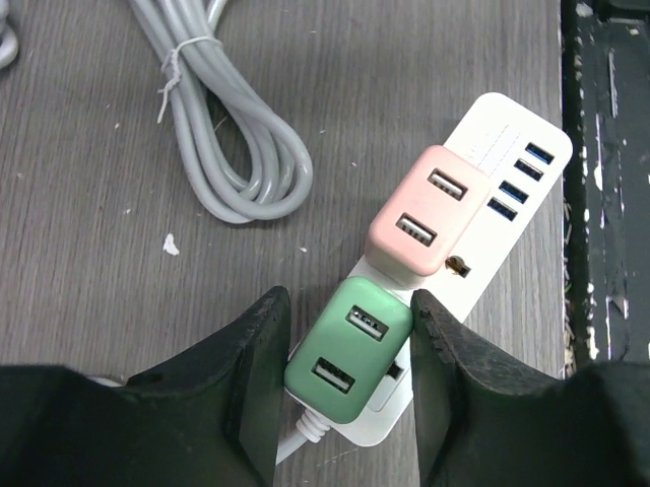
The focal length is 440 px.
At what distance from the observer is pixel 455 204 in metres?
0.13

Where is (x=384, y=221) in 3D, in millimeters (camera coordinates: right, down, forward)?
(18, -7, 134)

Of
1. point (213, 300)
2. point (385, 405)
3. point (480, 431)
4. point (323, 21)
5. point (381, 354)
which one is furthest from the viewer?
point (323, 21)

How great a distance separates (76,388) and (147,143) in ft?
0.66

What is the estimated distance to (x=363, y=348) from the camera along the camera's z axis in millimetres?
127

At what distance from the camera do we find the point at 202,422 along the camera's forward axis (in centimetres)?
6.5

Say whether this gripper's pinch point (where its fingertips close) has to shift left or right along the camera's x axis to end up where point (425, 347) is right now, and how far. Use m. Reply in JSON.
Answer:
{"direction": "right", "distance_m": 0.017}

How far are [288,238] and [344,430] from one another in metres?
0.09

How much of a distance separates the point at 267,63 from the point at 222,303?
0.12 m

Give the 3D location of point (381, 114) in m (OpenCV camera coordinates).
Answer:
(0.029, -0.066, 0.223)

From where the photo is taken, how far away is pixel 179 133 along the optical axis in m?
0.20

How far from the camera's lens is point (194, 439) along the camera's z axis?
62 mm

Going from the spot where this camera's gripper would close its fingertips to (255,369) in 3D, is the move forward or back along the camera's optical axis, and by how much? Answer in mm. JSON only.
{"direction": "back", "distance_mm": 50}

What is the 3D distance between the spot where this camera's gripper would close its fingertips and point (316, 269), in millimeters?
61

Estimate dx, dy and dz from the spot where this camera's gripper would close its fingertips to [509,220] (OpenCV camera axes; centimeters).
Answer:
(7.0, -2.8, 3.0)

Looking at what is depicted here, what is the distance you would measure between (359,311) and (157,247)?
0.12 metres

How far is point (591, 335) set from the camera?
0.660 ft

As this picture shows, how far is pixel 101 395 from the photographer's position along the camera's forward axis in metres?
0.04

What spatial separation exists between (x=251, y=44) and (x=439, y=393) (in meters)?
0.20

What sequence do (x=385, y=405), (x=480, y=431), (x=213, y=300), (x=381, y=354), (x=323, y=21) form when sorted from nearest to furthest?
(x=480, y=431) → (x=381, y=354) → (x=385, y=405) → (x=213, y=300) → (x=323, y=21)

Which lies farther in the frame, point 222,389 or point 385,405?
point 385,405

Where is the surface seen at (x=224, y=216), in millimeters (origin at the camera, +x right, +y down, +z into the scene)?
(-43, -12, 194)

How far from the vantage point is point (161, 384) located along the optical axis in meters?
0.07

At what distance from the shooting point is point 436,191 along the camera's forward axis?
135mm
